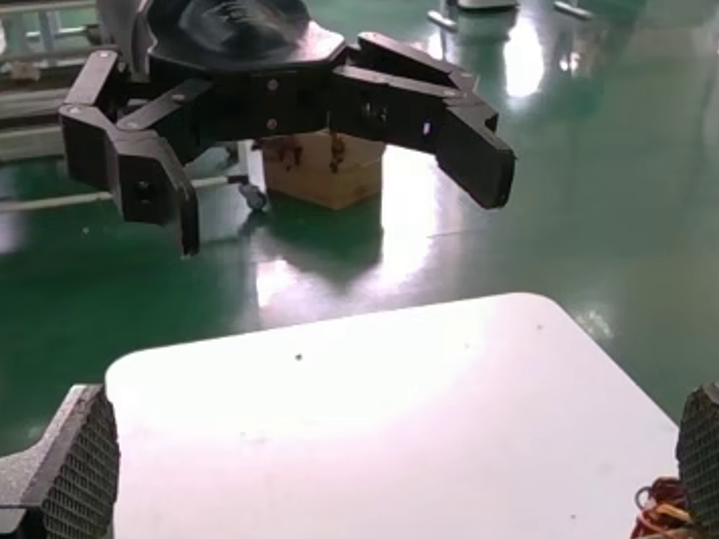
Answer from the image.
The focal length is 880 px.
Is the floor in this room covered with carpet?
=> No, it isn't.
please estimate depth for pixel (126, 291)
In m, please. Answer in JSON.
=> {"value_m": 2.52}
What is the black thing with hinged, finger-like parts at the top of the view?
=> A robotic gripper
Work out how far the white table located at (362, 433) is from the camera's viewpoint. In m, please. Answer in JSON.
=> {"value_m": 0.90}
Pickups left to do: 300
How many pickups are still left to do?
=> 300 pickups
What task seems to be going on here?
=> It's unclear, but the grippers may be getting ready to handle the tangled reddish-orange item at the table's edge.
